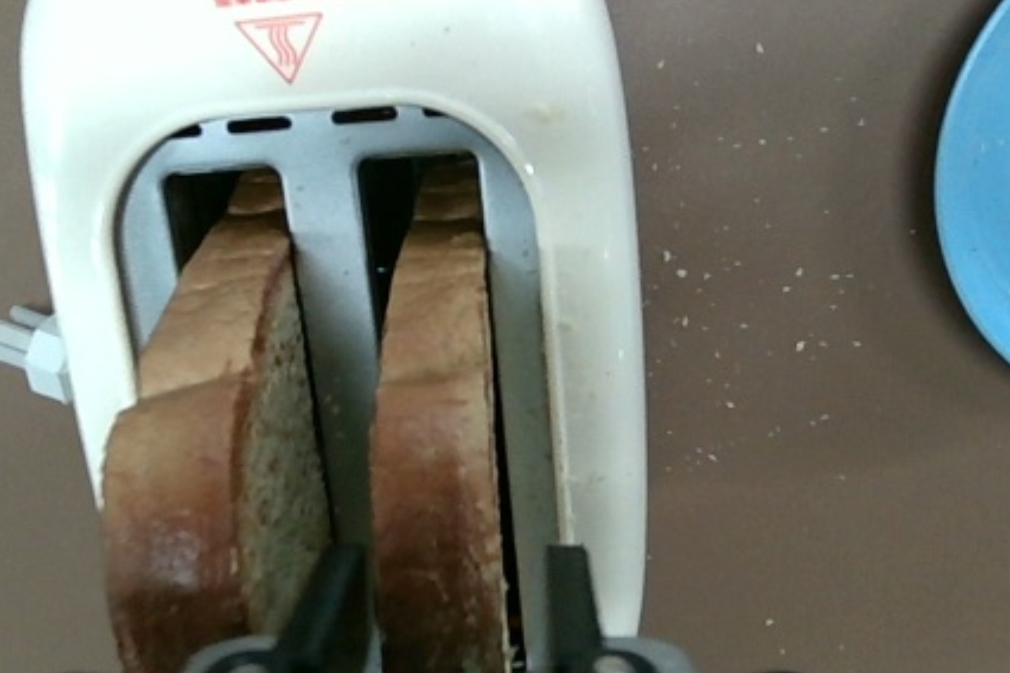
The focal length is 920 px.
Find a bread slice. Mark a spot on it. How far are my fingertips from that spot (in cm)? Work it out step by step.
Where the fingertips would meet: pixel (452, 596), depth ≈ 16.4 cm
Bread slice: pixel (437, 522), depth ≈ 13.2 cm
Ahead = object depth - fingertip depth = 13.2 - 16.4 = -3.2 cm
Right of the fingertips ≈ 0.0 cm
Down from the fingertips ≈ -2.3 cm
Straight-line distance = √(ahead² + right² + down²) = √((-3.2)² + 0.0² + (-2.3)²) = 3.9 cm
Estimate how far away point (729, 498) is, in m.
0.383
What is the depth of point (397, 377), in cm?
14.9
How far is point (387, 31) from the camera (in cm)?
17.9
